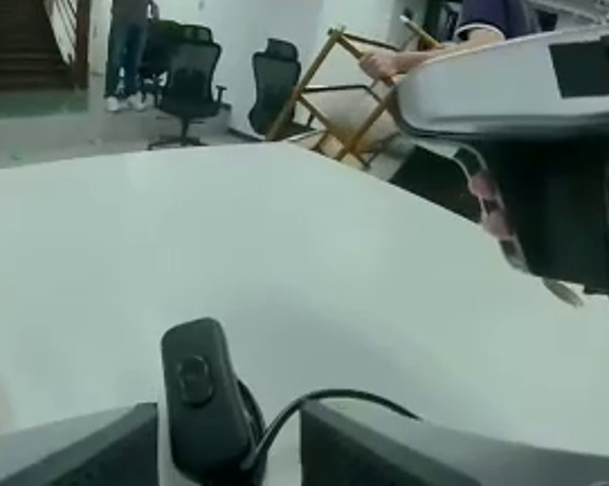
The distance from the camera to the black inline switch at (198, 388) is 0.11 m.
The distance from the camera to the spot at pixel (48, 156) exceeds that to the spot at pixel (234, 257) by 1.95 m.
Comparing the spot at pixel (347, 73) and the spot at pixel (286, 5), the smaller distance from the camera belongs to the spot at pixel (286, 5).
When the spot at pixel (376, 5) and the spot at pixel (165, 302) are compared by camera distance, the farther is the spot at pixel (376, 5).
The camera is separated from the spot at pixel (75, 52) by 3.53 m.
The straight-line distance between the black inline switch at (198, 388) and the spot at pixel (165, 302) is 0.10 m.
